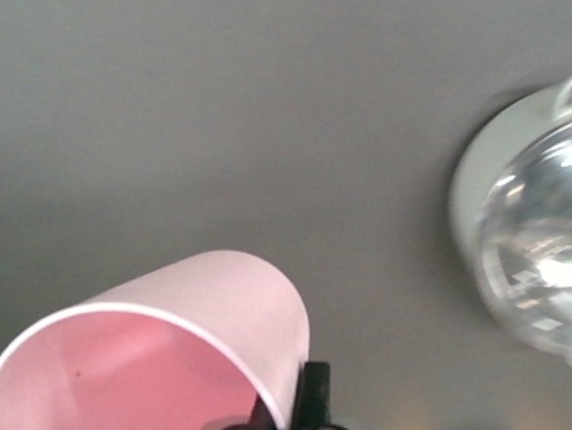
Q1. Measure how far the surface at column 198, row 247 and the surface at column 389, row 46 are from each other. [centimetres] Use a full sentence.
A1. The 3D distance between the surface at column 198, row 247 and the surface at column 389, row 46 comes to 31.8 cm.

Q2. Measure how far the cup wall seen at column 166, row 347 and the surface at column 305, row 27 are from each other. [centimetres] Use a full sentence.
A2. The 3D distance between the cup wall seen at column 166, row 347 and the surface at column 305, row 27 comes to 43.5 cm.

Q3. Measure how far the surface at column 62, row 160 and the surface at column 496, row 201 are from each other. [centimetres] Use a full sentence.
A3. The 3D distance between the surface at column 62, row 160 and the surface at column 496, row 201 comes to 47.3 cm.

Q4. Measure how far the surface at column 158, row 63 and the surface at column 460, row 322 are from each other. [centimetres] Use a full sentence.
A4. The 3D distance between the surface at column 158, row 63 and the surface at column 460, row 322 comes to 46.4 cm.

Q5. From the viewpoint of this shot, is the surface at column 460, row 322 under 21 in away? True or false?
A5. False

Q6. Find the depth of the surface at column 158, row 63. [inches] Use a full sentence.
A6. The distance from the camera to the surface at column 158, row 63 is 23.8 in.

